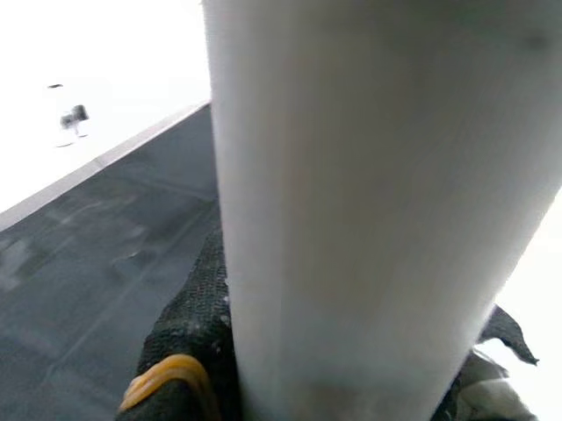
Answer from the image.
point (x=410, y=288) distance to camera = 2 inches
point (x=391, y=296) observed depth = 2 inches
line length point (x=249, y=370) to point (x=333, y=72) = 2 inches
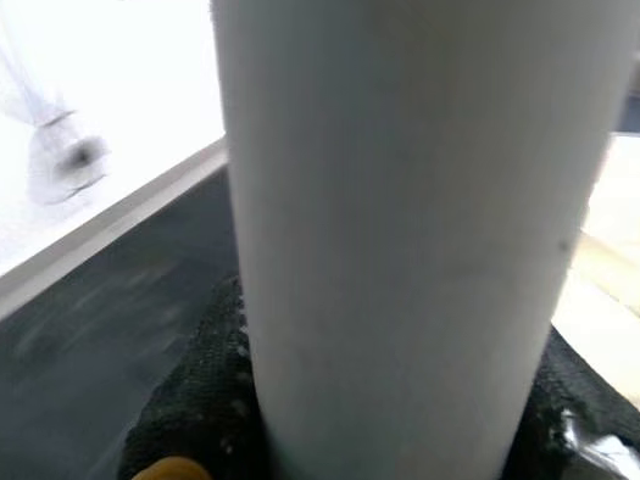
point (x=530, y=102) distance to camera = 2 inches
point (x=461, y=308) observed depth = 2 inches
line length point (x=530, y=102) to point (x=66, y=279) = 15 inches
